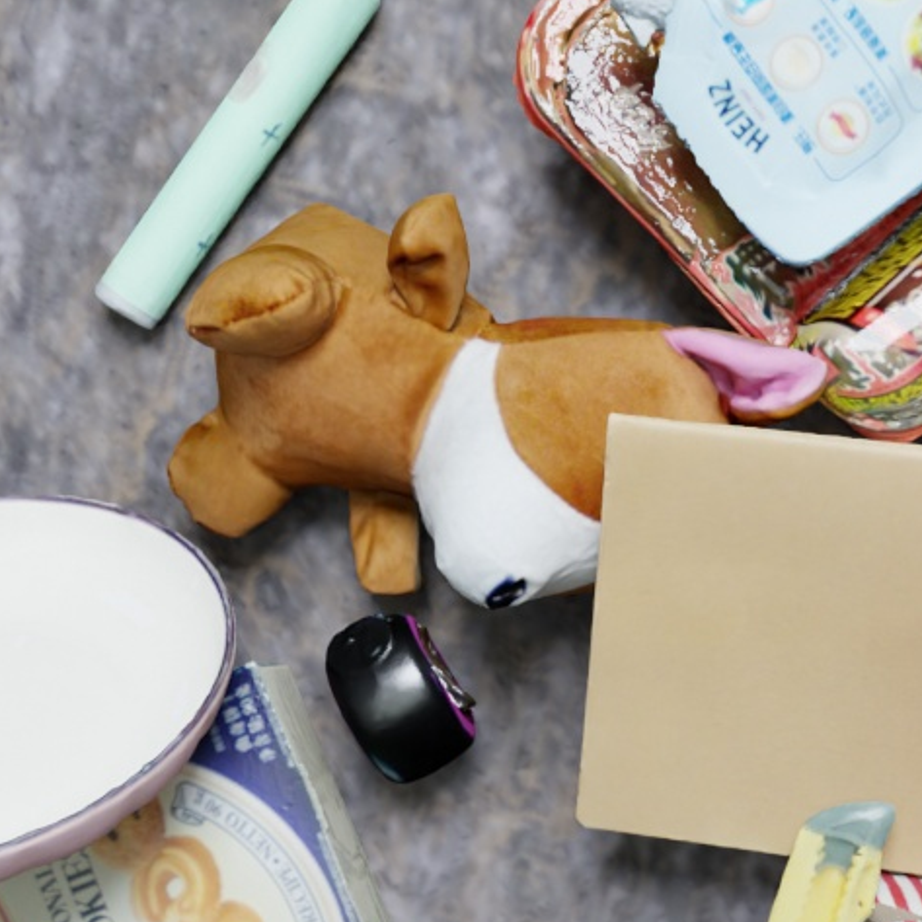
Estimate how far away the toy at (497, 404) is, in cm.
58.4
